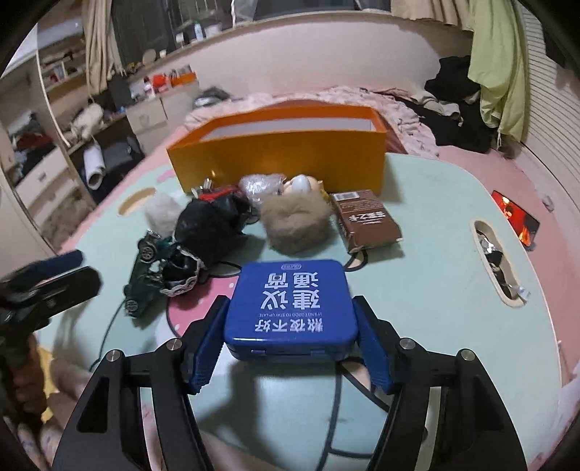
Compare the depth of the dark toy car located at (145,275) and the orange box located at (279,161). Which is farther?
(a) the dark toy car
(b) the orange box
(b) the orange box
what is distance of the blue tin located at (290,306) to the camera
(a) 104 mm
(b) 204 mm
(a) 104 mm
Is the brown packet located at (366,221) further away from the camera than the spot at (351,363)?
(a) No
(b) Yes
(b) Yes
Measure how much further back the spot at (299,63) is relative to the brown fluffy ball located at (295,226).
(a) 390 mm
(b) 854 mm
(b) 854 mm
